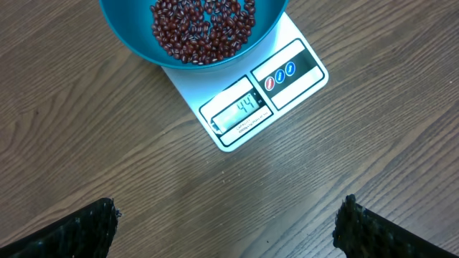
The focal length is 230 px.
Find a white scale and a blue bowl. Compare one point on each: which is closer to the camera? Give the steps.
White scale: pixel (239, 93), depth ≈ 26.5 cm
Blue bowl: pixel (128, 14), depth ≈ 22.4 cm
Comparison: 22.4 < 26.5
Answer: blue bowl
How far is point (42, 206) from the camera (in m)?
0.29
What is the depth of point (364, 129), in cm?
27.4
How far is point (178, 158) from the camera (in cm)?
28.6
